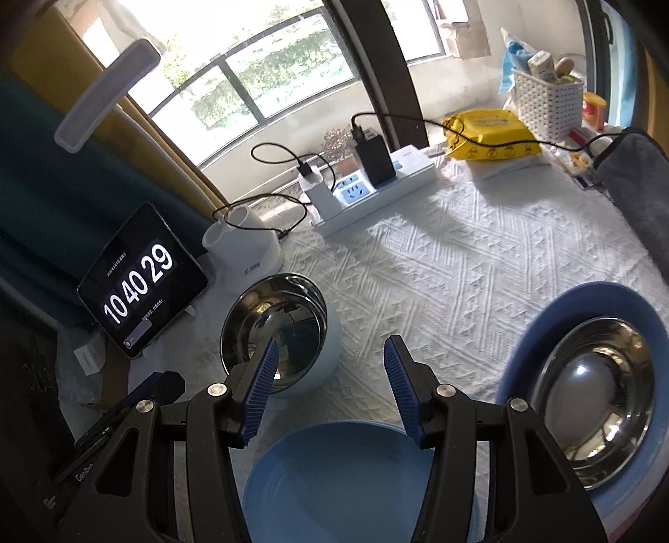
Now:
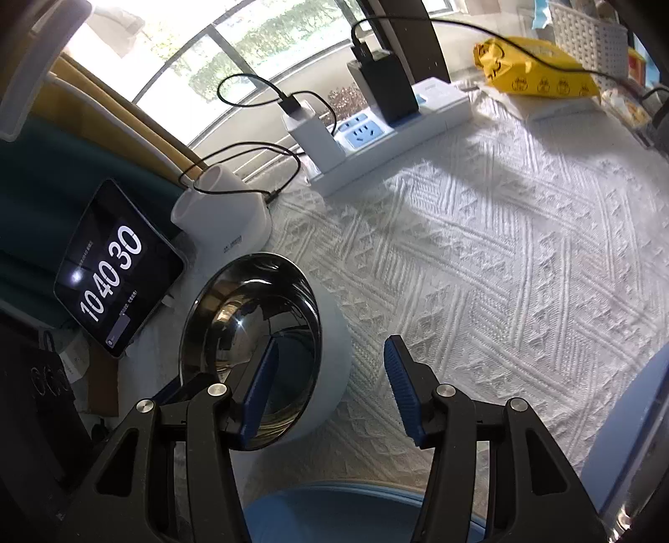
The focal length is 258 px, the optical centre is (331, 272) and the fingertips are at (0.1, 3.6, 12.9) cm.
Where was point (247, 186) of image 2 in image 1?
[265, 224]
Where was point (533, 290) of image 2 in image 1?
[464, 300]
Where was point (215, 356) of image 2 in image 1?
[247, 338]
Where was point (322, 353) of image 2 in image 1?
[325, 340]
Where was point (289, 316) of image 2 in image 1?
[303, 313]
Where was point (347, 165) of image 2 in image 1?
[342, 215]
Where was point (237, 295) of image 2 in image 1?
[271, 297]
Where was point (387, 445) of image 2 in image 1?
[366, 403]
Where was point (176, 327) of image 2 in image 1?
[197, 331]
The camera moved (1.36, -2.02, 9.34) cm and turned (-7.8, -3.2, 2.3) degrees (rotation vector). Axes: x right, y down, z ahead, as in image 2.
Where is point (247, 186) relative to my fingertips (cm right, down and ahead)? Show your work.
In image 1: (265, 224)
Lens distortion: too large to triangulate
Estimated depth ≈ 26.5 cm
Right of the camera ≈ -9.3 cm
Down from the camera ≈ -9.7 cm
Offset = (right, down, depth) − fingertips = (-9.3, -9.7, 26.5) − (0.1, 3.6, 12.9) = (-9.4, -13.3, 13.6) cm
Is that point where the fingertips would close? no
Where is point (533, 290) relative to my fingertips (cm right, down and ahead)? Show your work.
In image 1: (464, 300)
Lens distortion: too large to triangulate
Estimated depth ≈ 12.7 cm
Right of the camera ≈ 13.0 cm
Down from the camera ≈ 1.2 cm
Offset = (right, down, depth) − fingertips = (13.0, 1.2, 12.7) − (0.1, 3.6, 12.9) = (12.9, -2.4, -0.2) cm
Is that point where the fingertips would close? no
